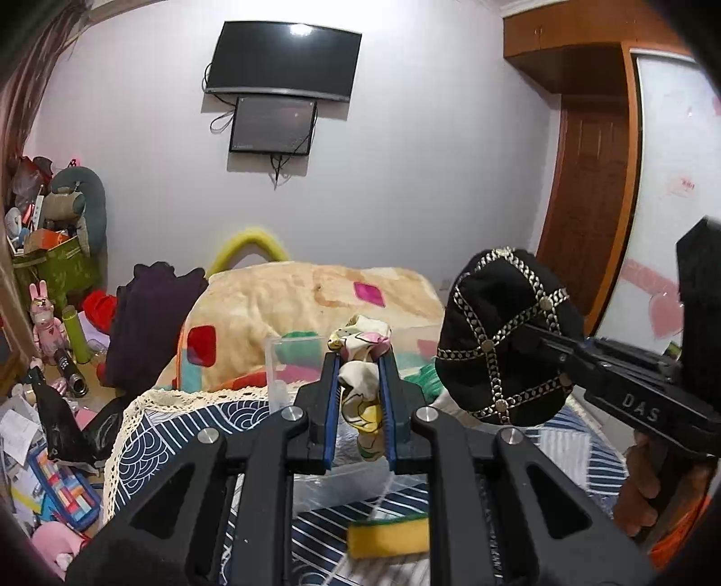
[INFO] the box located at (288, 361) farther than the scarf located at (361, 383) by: 17.7 centimetres
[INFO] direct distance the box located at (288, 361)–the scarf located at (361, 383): 19.7 centimetres
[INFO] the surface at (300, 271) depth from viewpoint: 75.1 centimetres
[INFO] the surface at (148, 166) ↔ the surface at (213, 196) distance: 43.1 centimetres
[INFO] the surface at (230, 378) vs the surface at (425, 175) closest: The surface at (230, 378)
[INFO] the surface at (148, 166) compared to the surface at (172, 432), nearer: The surface at (172, 432)
